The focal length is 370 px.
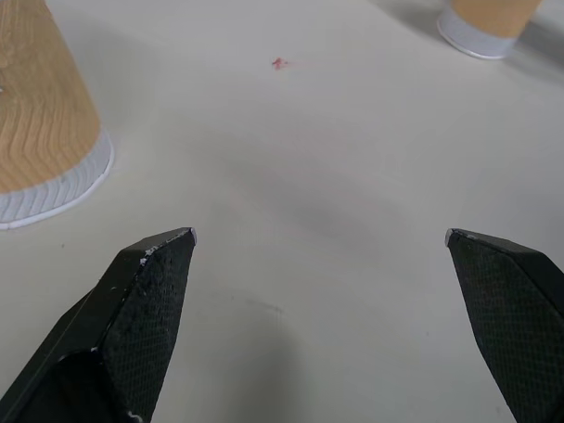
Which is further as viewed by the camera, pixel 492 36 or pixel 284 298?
pixel 492 36

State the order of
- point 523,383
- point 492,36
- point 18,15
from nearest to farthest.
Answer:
point 523,383
point 18,15
point 492,36

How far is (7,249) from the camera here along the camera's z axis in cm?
14.2

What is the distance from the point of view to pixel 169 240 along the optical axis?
0.280 ft

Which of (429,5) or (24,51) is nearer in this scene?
(24,51)

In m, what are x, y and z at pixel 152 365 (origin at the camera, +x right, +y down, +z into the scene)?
(-0.025, 0.030, 0.072)

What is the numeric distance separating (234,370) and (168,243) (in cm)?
6.5

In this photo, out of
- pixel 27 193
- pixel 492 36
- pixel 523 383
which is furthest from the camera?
pixel 492 36

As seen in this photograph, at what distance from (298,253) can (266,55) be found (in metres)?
0.142

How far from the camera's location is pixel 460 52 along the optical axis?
295mm

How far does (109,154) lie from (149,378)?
0.424 feet

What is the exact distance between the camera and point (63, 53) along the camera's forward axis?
133mm

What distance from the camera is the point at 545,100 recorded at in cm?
27.8

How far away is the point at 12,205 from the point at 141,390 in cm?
11.9

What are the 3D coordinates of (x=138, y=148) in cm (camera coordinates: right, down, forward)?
(-6.9, -3.0, 17.8)

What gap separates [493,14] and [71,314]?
0.329 meters

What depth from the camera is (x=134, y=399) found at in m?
0.065

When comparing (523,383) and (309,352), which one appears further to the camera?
(309,352)

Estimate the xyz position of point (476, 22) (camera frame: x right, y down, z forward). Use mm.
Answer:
(149, -145, 277)

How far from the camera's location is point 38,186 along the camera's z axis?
0.148 meters

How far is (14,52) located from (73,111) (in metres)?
0.031

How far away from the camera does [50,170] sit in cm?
14.7

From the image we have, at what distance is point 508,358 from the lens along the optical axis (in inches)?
2.87
